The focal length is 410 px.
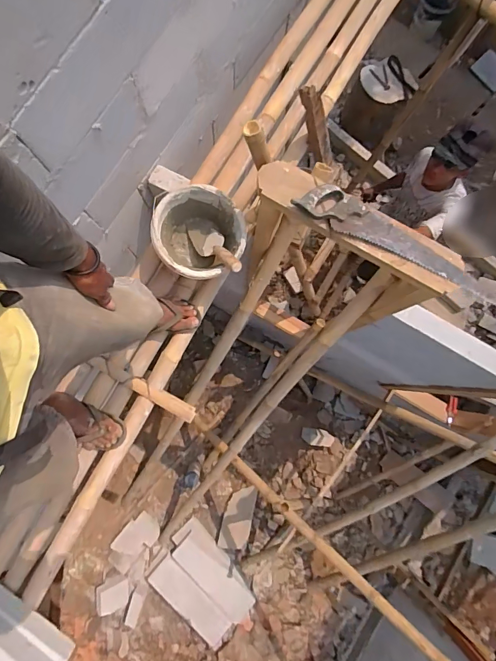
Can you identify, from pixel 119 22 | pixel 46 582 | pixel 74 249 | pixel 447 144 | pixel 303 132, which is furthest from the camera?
pixel 447 144

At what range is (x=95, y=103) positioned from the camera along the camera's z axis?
886mm

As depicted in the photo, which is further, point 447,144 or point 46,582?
point 447,144

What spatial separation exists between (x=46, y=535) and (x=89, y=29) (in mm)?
1316

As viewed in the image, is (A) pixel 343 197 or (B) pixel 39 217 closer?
(B) pixel 39 217

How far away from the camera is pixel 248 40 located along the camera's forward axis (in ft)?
4.905

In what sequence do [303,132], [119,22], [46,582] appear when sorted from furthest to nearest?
[303,132]
[46,582]
[119,22]

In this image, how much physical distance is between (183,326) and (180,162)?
720 millimetres

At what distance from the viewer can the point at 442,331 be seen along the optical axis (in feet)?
4.544

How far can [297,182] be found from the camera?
0.988 m

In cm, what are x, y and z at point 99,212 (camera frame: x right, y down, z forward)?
(-46.0, -36.5, 121.0)

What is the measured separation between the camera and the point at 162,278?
1288 millimetres

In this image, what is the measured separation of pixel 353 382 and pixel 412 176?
137.4 centimetres

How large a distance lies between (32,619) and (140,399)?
0.645m

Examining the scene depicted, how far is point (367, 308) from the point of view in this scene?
1.396 meters

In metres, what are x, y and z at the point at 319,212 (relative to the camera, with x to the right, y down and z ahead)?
(0.169, -0.282, 0.960)

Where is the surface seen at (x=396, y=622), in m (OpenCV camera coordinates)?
(0.612, 1.205, 1.857)

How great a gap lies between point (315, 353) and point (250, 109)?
916 millimetres

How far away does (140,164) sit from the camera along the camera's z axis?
1265mm

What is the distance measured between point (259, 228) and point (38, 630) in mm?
1301

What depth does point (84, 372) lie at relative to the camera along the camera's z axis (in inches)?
51.69

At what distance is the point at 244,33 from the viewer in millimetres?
1434
